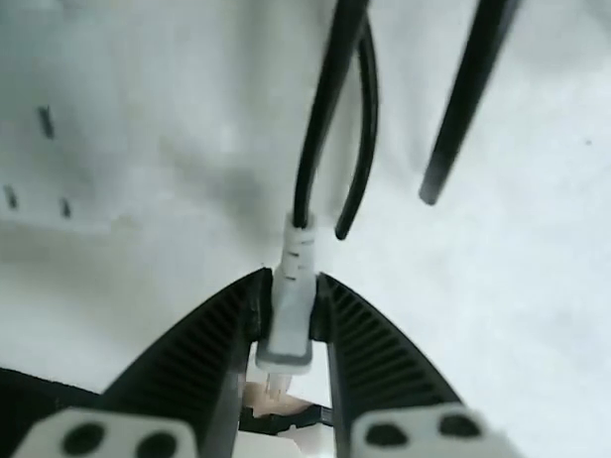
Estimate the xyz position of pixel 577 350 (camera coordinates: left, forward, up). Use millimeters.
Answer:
(-97, 163, -43)

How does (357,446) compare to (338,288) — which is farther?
(338,288)

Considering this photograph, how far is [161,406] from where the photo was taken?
0.083 m

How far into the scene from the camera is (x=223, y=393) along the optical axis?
0.296 ft

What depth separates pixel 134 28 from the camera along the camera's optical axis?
9.7 cm

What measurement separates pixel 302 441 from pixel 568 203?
150mm

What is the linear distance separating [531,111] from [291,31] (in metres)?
0.057

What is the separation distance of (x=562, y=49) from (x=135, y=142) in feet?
0.332

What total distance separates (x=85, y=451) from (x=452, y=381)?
0.496 feet

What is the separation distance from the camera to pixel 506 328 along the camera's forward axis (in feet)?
0.519

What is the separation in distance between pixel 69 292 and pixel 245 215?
8.0cm

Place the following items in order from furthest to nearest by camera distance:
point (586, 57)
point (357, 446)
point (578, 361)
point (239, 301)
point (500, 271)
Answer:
point (578, 361) → point (500, 271) → point (239, 301) → point (586, 57) → point (357, 446)

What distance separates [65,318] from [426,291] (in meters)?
0.136

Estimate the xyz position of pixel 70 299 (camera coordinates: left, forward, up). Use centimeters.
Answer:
(8.7, 16.6, -2.6)

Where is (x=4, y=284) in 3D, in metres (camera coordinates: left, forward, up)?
(0.110, 0.163, -0.020)

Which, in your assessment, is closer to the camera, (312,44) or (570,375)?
(312,44)

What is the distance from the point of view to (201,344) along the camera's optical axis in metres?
0.100

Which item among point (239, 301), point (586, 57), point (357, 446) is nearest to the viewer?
point (357, 446)

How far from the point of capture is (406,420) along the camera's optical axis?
0.078 meters

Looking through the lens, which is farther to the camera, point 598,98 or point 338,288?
point 338,288

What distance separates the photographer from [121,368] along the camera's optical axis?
0.645ft

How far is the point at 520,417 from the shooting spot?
0.654ft

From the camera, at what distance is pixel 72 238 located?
0.471ft
